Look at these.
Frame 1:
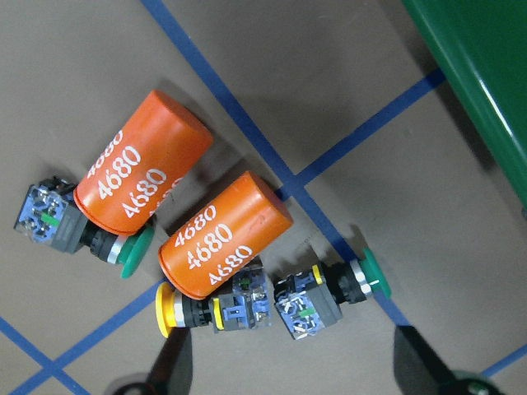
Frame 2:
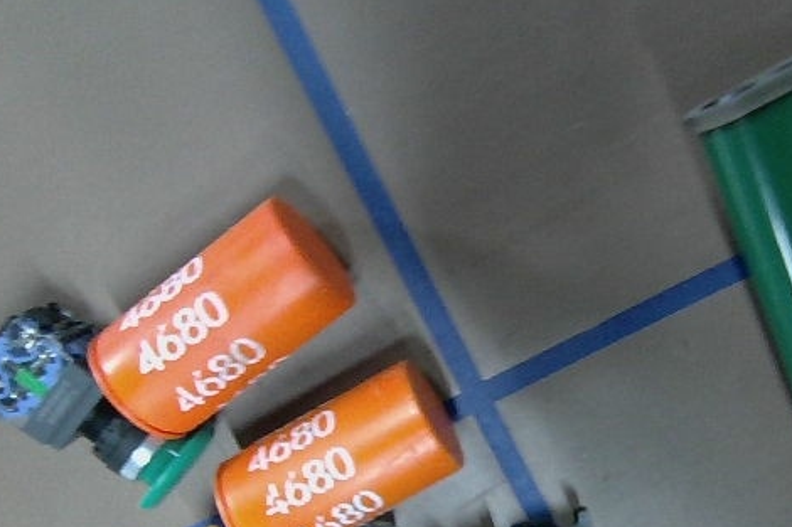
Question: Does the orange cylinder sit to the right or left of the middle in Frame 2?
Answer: left

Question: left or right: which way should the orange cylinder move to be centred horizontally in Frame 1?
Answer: right

